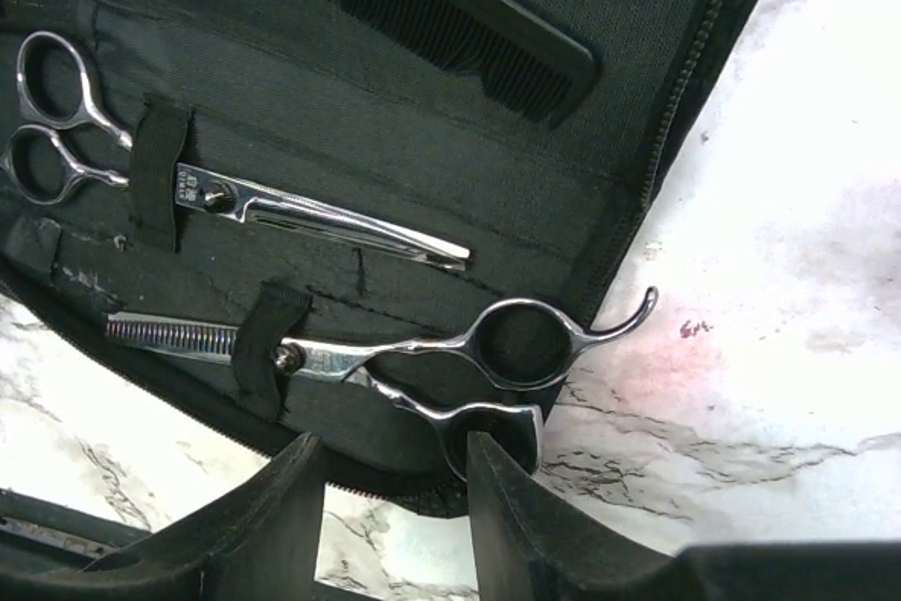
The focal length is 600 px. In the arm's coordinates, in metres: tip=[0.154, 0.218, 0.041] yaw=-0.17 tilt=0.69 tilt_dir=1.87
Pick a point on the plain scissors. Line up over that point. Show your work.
Plain scissors: pixel (247, 201)
Going straight down, the gripper lands at: (419, 421)
Offset right in the picture ≈ -0.051 m
Offset up in the picture ≈ 0.059 m
Picture right, in the arm's axes = (cos(yaw), sin(yaw)) = (cos(-0.17), sin(-0.17)) = (0.986, -0.169)
Picture up, in the arm's axes = (-sin(yaw), cos(yaw)) = (0.169, 0.986)
Move = offset right * picture right + offset up * picture up = -0.051 * (0.986, -0.169) + 0.059 * (0.169, 0.986) = (-0.040, 0.067) m
Target = tip + move = (0.154, 0.218) + (-0.040, 0.067) = (0.114, 0.285) m
Length of the move = sqrt((-0.040)^2 + 0.067^2) = 0.078 m
Already lined up (within 0.02 m)? 0.078 >= 0.02, so no
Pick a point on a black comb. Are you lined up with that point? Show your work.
Black comb: pixel (533, 69)
Going straight down, the gripper lands at: (419, 421)
Offset right in the picture ≈ 0.028 m
Offset up in the picture ≈ 0.087 m
Picture right, in the arm's axes = (cos(yaw), sin(yaw)) = (cos(-0.17), sin(-0.17)) = (0.986, -0.169)
Picture up, in the arm's axes = (-sin(yaw), cos(yaw)) = (0.169, 0.986)
Move = offset right * picture right + offset up * picture up = 0.028 * (0.986, -0.169) + 0.087 * (0.169, 0.986) = (0.042, 0.081) m
Target = tip + move = (0.154, 0.218) + (0.042, 0.081) = (0.196, 0.299) m
Length of the move = sqrt(0.042^2 + 0.081^2) = 0.091 m
Lined up (within 0.02 m)? 0.091 >= 0.02, so no
